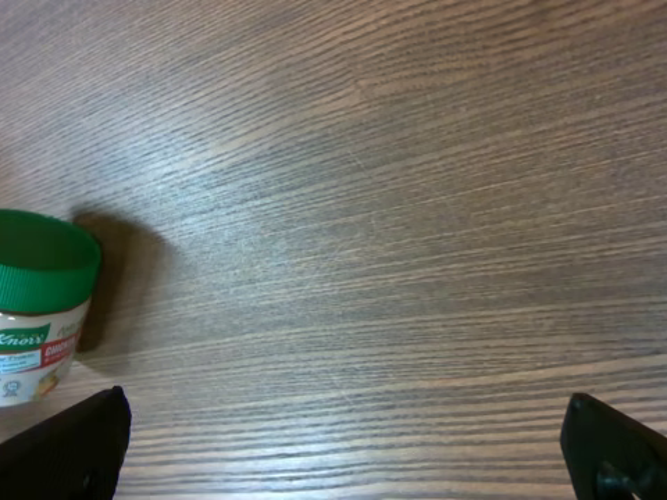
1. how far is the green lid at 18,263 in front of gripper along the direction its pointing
10.8 centimetres
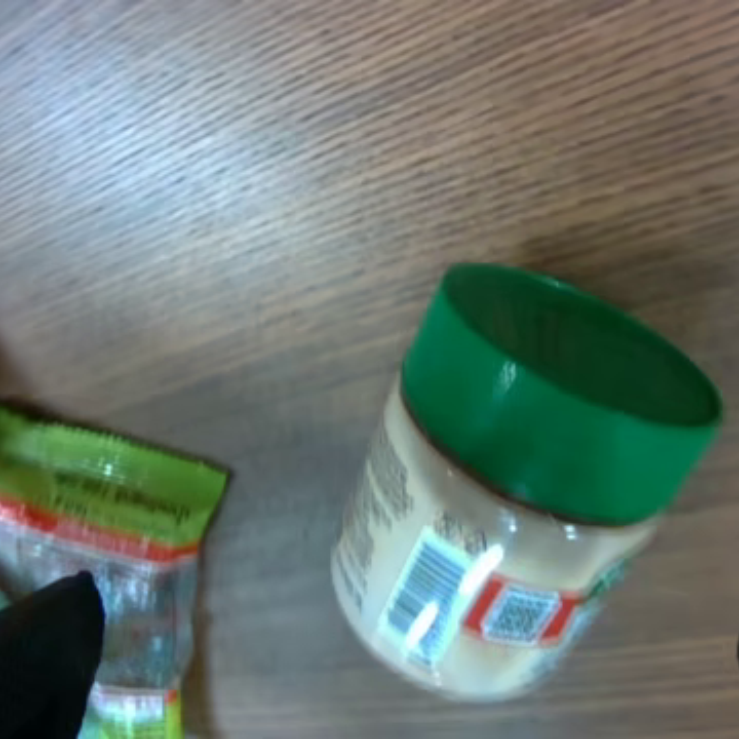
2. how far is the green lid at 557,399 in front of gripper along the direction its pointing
3.1 centimetres
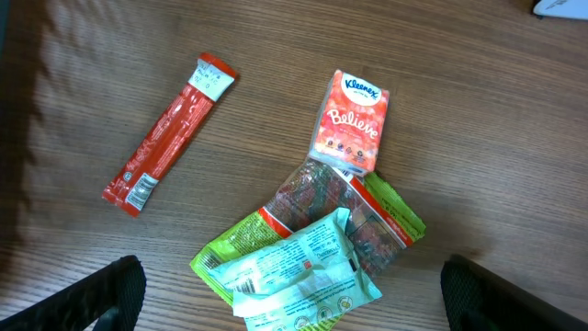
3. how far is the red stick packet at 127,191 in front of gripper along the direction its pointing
14.5 centimetres
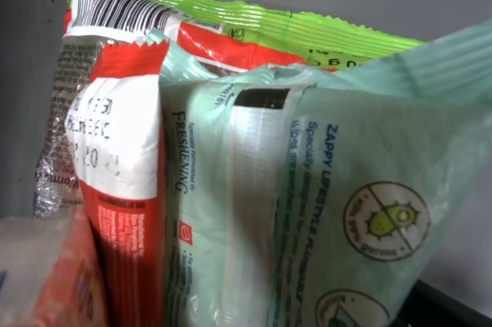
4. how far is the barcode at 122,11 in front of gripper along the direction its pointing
3.6 centimetres
